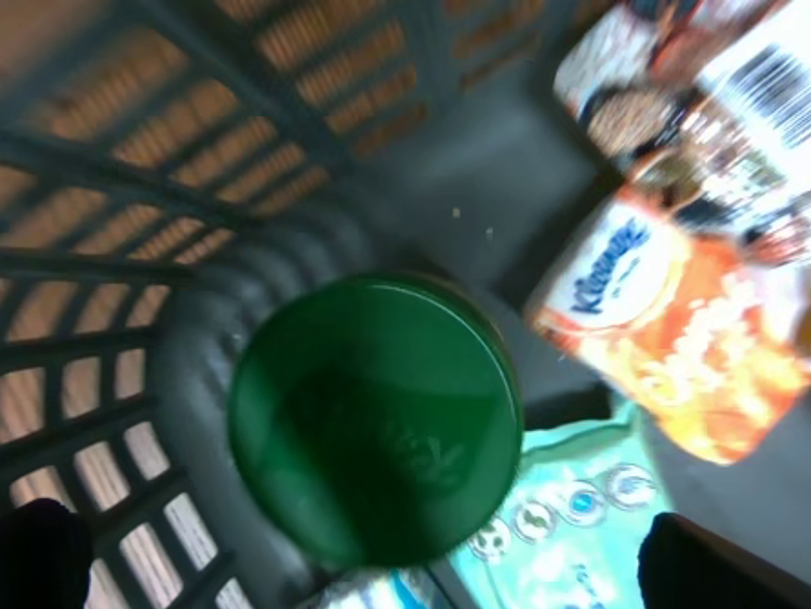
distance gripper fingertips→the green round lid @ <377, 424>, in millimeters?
35 millimeters.

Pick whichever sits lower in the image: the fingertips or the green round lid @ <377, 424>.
The fingertips.

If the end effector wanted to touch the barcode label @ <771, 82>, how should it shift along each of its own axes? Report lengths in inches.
3.9 inches to the right, 2.5 inches up, 3.2 inches forward.

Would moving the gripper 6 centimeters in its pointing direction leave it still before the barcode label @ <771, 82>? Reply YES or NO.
YES.

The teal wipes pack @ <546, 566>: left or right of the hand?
Right.

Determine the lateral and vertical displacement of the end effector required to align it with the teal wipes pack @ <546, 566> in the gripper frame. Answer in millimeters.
60 millimeters to the right, 77 millimeters down.

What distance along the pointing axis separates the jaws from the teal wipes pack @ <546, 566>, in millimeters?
64 millimeters.

